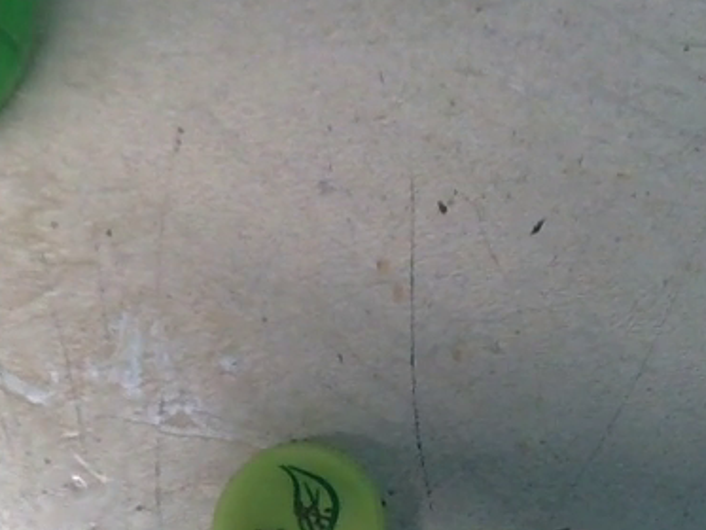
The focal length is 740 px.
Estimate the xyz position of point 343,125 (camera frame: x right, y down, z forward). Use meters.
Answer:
(-0.002, -0.027, 0.148)

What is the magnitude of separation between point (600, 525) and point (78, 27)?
14.1 cm

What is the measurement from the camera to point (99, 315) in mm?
141

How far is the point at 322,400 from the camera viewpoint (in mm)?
137

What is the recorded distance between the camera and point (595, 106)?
14.8 cm

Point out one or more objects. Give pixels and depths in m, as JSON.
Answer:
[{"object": "yellow-green cap", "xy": [300, 529], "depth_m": 0.121}]

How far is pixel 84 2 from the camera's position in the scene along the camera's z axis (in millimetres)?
155

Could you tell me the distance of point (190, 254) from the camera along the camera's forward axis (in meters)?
0.14

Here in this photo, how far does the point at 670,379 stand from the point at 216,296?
0.279 ft

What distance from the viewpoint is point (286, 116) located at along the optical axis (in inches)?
5.86

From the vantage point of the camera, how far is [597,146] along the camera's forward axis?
0.15 meters

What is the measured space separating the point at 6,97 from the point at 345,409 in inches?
3.58

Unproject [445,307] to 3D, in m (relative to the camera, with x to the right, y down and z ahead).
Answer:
(0.017, 0.008, 0.140)

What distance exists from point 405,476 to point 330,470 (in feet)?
0.05

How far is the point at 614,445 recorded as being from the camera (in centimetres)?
13.4
